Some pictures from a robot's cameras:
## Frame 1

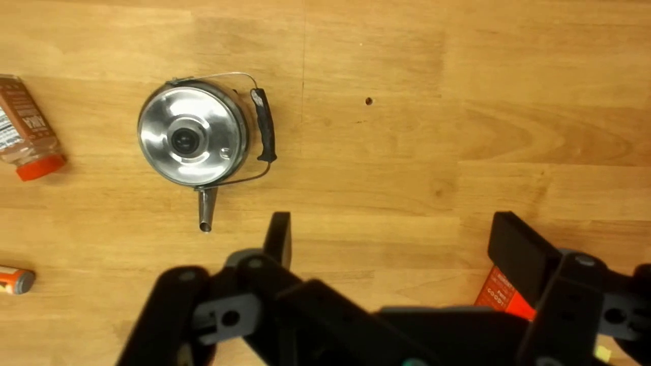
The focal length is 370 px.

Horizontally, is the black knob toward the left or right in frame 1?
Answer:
left
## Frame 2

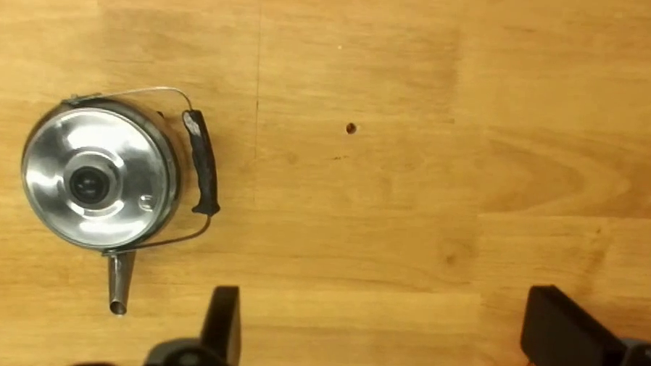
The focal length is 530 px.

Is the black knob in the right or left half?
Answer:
left
